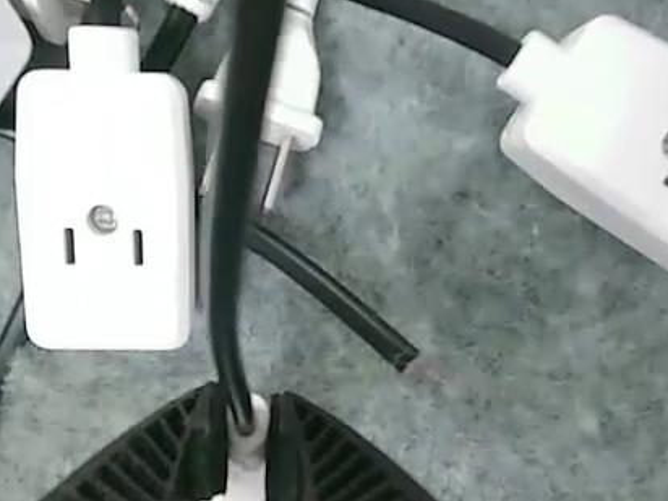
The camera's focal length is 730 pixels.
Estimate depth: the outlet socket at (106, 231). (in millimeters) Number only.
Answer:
132
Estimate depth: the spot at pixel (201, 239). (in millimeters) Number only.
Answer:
145
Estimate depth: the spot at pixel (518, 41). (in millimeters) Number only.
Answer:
144
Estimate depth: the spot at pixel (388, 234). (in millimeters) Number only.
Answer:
157
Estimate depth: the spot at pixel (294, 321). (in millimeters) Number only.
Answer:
157
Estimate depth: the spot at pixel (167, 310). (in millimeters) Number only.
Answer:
134
